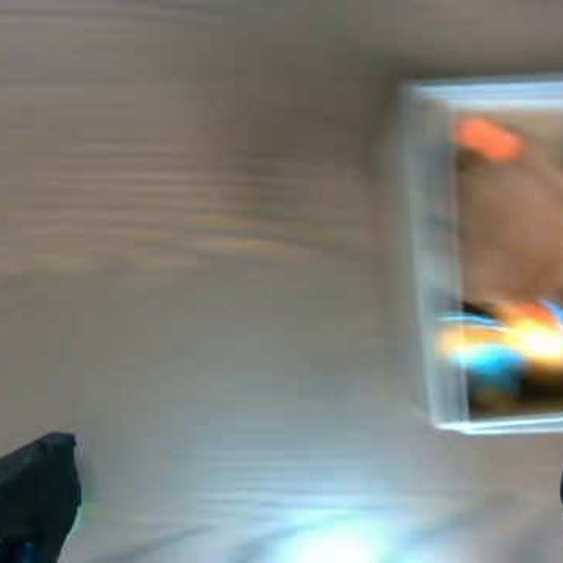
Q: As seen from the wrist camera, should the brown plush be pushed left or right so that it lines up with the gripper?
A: left
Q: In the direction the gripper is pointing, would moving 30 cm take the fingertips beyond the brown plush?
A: yes
